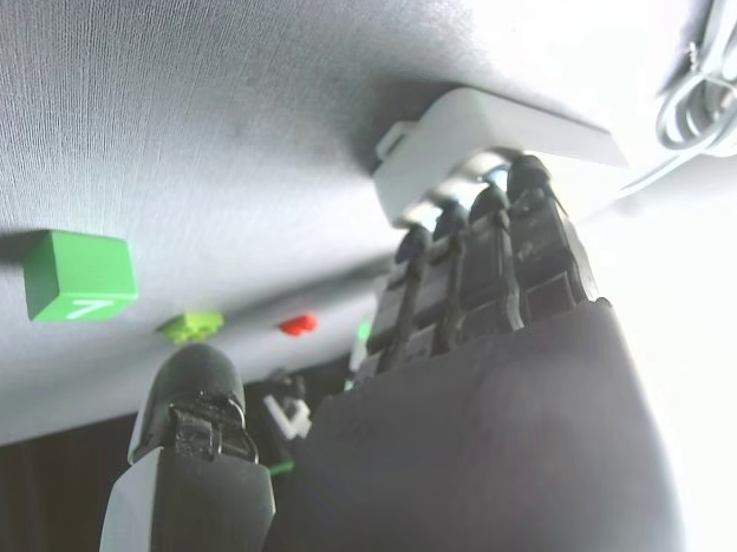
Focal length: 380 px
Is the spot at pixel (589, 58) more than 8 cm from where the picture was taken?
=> Yes
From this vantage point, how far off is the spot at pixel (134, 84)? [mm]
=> About 111 mm
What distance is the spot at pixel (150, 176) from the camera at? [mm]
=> About 146 mm
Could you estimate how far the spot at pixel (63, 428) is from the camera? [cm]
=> About 50.6 cm
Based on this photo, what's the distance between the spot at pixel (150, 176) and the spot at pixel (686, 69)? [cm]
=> About 28.5 cm
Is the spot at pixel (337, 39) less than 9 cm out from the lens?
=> No
